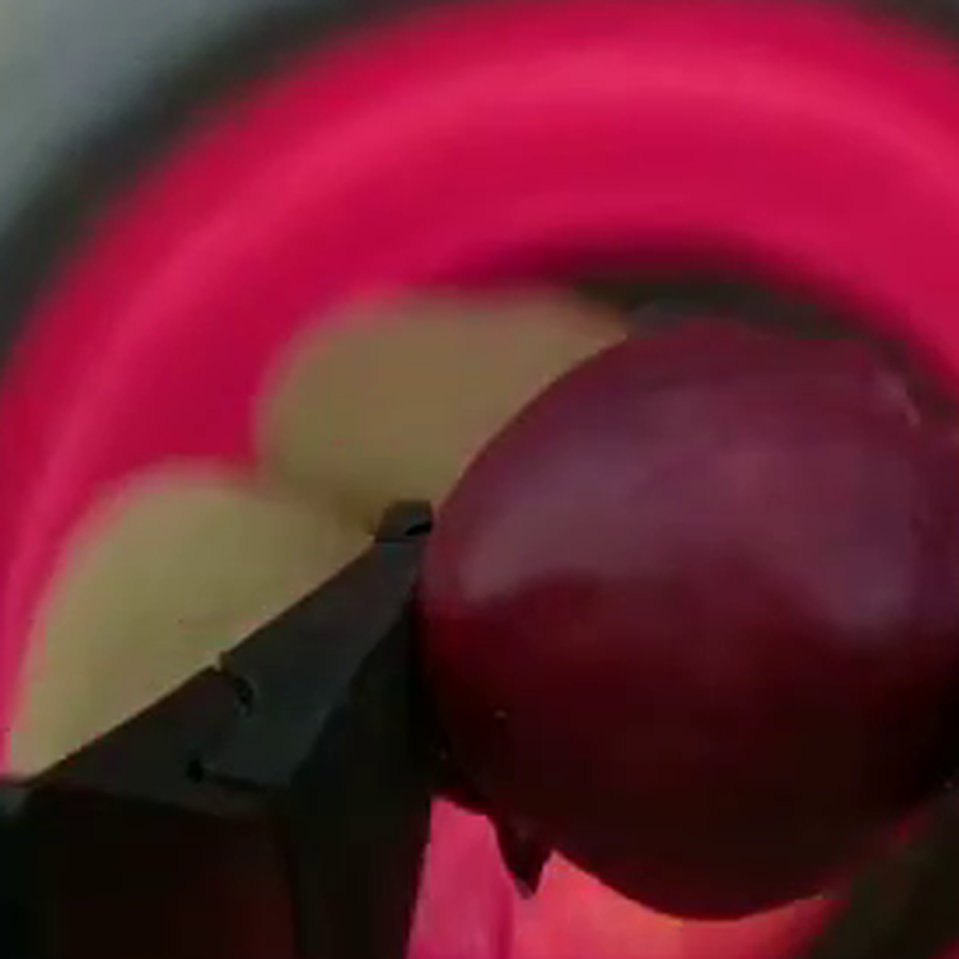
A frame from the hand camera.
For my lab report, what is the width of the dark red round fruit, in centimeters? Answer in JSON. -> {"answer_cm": 4.6}
